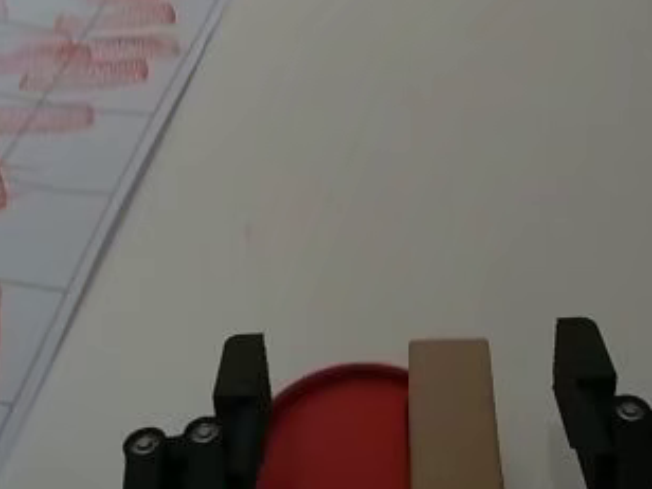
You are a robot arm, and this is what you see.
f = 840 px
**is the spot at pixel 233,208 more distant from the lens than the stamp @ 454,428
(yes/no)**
yes

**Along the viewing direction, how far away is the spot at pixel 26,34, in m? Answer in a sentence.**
The distance between the lens and the spot at pixel 26,34 is 0.297 m.

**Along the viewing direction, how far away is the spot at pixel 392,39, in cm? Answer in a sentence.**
The spot at pixel 392,39 appears at a camera distance of 30.2 cm.

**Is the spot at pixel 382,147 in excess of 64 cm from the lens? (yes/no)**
no

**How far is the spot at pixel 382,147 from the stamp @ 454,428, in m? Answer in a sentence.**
In the real scene, the spot at pixel 382,147 and the stamp @ 454,428 are separated by 0.110 m, point to point.

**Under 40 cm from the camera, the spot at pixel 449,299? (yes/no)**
yes

